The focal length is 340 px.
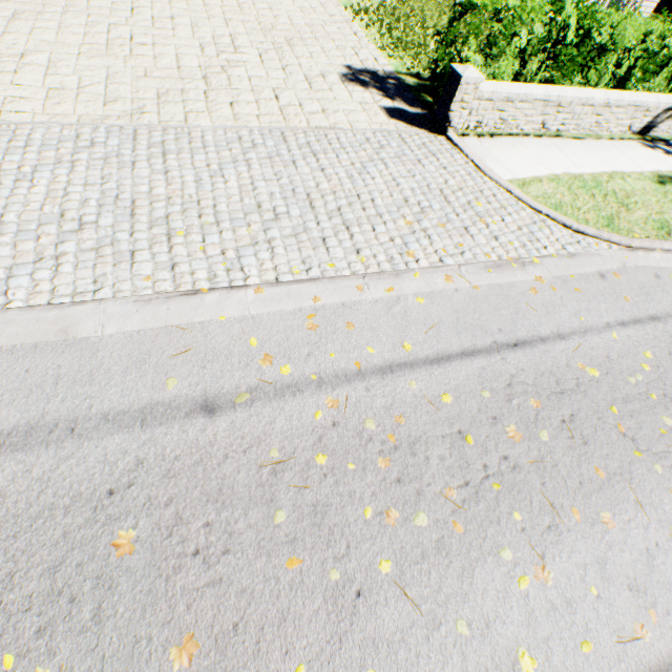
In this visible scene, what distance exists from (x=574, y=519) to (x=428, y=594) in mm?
1485

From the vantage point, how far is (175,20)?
7.12m

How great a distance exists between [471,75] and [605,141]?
3.97 metres

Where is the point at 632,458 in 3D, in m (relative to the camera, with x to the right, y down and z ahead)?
(2.91, 1.20, 3.29)

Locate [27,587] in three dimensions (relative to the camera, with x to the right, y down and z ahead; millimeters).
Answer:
(-1926, 1571, 2100)

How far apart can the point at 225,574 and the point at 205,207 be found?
12.3 feet

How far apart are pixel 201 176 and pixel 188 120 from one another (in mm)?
1541

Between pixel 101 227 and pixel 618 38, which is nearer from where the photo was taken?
pixel 101 227

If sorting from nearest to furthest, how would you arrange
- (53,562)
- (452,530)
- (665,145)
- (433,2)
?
(53,562) < (452,530) < (665,145) < (433,2)

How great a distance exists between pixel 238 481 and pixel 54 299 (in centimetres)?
245

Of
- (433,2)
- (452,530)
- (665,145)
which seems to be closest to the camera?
(452,530)

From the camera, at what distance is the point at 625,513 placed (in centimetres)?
298

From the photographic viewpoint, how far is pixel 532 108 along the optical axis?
6387mm

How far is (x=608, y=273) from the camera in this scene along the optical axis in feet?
15.9

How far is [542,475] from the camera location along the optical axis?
3.05m

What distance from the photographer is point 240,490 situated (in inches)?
102

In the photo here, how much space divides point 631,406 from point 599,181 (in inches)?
185

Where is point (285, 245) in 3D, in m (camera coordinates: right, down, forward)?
(-0.61, -1.09, 4.02)

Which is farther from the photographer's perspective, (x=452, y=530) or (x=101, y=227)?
(x=101, y=227)

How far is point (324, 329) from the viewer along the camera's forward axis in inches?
138

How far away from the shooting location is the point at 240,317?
11.2 feet

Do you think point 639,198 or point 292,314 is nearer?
point 292,314

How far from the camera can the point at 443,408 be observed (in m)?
3.23
